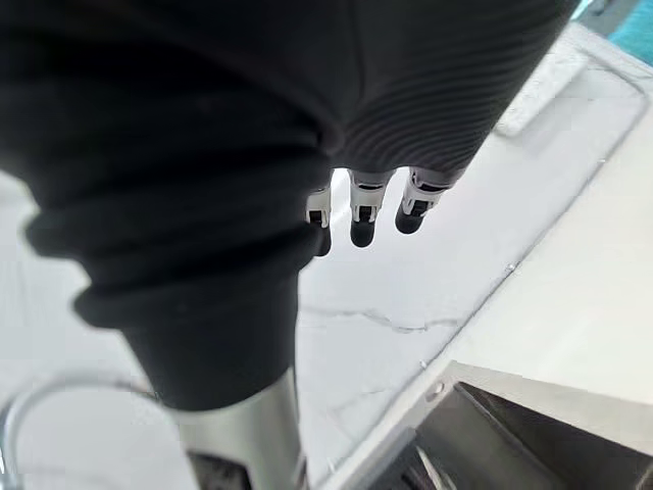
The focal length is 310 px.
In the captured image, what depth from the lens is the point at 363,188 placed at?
140 mm

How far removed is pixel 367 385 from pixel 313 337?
116mm

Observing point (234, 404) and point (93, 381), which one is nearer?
point (234, 404)

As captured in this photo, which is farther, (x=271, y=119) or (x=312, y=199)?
(x=312, y=199)

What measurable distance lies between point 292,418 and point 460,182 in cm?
55.2

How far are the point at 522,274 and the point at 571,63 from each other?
43.0 centimetres

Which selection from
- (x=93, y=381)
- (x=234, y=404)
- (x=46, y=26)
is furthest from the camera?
(x=93, y=381)

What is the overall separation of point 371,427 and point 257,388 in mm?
495

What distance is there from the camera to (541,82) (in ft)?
1.814

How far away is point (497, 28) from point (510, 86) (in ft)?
0.065

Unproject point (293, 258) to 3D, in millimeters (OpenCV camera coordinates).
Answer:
(-5, 0, 62)

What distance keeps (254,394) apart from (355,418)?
48.8 cm

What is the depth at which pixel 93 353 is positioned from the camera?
1.617ft

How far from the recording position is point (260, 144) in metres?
0.051

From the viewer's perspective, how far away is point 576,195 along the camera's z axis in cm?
48.2

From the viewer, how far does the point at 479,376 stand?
10.55 inches

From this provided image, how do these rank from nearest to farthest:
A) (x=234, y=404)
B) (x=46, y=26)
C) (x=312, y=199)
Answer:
(x=46, y=26), (x=234, y=404), (x=312, y=199)

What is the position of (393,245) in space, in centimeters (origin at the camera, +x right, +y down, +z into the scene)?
(13.1, -2.2, 53.4)

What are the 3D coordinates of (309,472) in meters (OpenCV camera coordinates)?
(-0.013, 0.337, 0.488)

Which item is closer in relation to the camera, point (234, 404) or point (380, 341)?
point (234, 404)

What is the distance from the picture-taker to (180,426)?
0.075 meters

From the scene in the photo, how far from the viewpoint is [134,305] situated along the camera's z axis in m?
0.053

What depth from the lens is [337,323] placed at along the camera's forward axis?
520 mm
